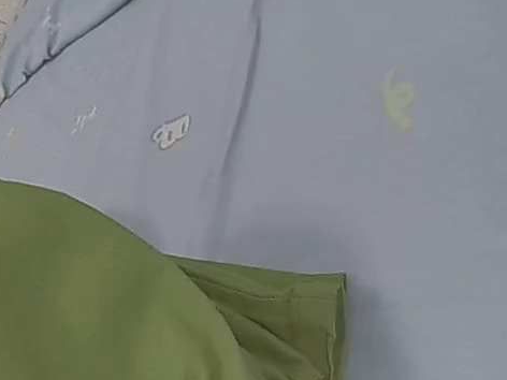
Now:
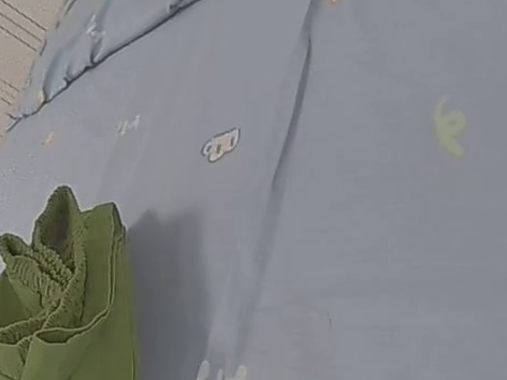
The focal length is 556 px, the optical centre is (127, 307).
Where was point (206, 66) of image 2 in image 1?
[158, 52]
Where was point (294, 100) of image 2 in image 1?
[243, 82]
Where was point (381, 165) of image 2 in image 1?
[330, 144]
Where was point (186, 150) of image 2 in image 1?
[139, 139]
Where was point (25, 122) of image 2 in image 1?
out of view
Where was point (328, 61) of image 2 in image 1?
[276, 40]
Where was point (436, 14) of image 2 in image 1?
out of view
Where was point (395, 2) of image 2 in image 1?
out of view
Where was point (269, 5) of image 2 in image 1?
out of view
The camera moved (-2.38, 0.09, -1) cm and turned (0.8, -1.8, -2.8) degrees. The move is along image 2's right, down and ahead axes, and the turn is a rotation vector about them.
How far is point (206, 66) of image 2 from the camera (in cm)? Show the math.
Same point in image 1: (158, 52)
Lens distortion: too large to triangulate
Depth ≈ 61.3 cm
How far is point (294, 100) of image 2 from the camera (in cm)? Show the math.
Same point in image 1: (243, 82)
Lens distortion: too large to triangulate
Depth ≈ 45.3 cm
